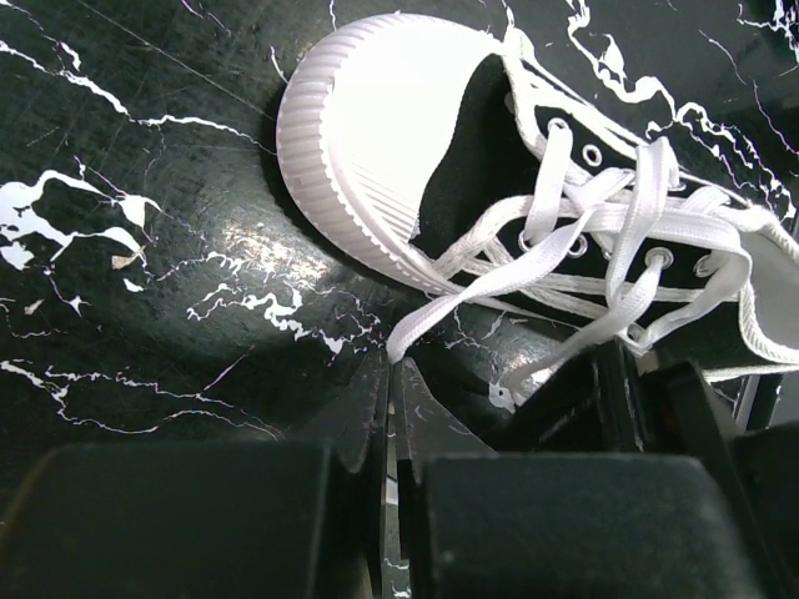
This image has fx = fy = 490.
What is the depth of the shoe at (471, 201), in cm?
17.0
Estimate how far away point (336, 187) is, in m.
0.146
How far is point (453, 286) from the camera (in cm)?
16.9
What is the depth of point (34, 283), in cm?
14.2
